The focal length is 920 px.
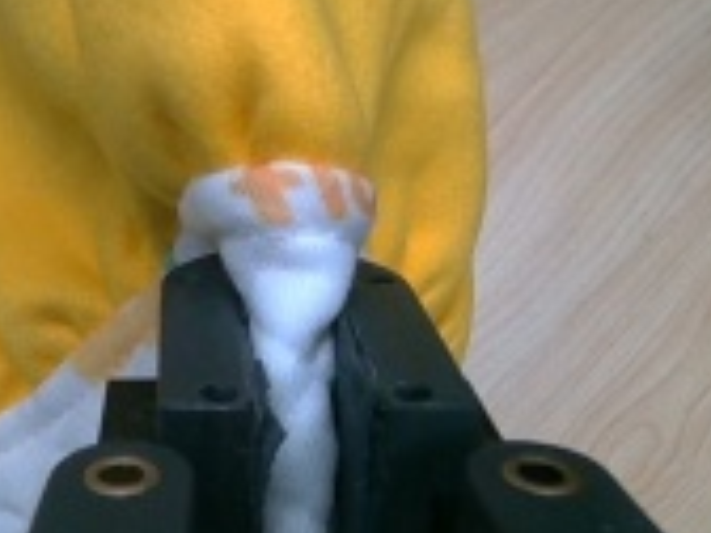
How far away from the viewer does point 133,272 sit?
0.12 meters

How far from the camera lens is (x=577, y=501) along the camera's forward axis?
7.1 cm

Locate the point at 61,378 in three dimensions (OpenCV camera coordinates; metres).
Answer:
(-0.038, 0.015, 0.115)

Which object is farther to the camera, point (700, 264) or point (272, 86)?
point (700, 264)

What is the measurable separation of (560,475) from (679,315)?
299mm

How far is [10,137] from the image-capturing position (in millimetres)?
124

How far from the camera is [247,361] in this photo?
0.09 m

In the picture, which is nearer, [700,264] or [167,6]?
[167,6]

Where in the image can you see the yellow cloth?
[171,90]

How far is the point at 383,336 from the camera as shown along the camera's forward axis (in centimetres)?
9.0

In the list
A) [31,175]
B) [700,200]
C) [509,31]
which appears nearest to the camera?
[31,175]

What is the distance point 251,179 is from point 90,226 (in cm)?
4.0

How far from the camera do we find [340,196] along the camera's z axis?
0.09 m

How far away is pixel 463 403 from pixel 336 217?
0.95 inches

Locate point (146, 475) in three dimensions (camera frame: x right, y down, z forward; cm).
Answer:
(-1.6, 1.6, 7.0)

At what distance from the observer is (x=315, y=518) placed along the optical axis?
87 millimetres

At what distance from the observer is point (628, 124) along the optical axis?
1.298ft
